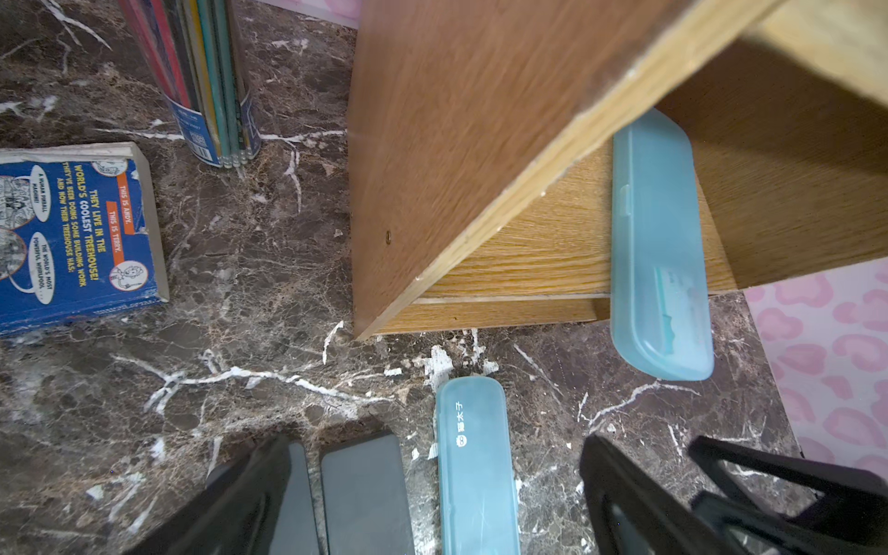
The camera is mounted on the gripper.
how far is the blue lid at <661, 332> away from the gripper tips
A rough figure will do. about 7 inches
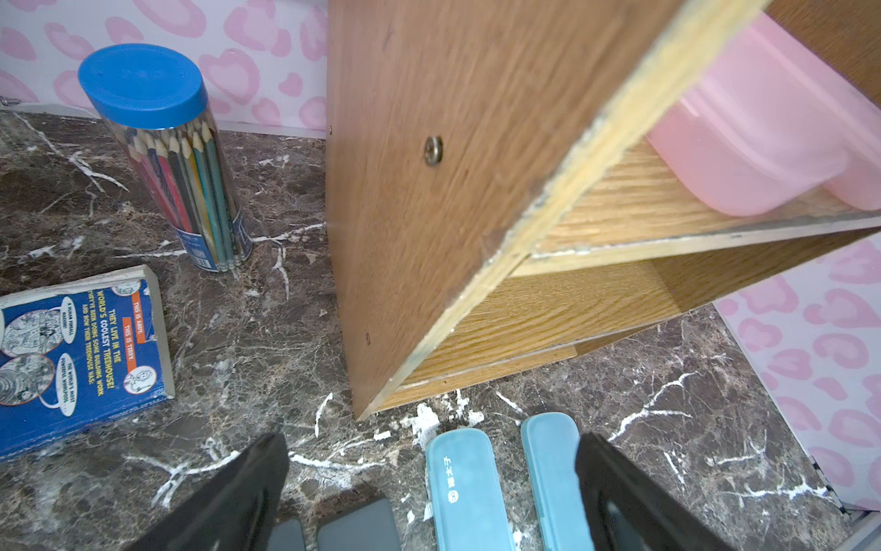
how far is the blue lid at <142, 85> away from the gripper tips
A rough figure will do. about 11 inches
